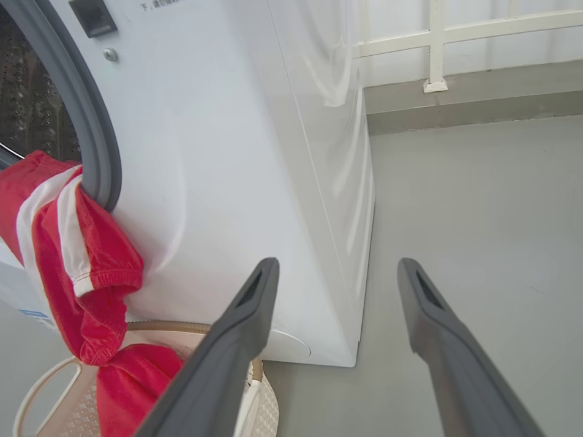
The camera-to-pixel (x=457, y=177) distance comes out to 71.3 cm.
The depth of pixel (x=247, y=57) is 17.1 cm.
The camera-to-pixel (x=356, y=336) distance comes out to 44.0 cm.
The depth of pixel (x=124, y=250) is 33.8 cm.
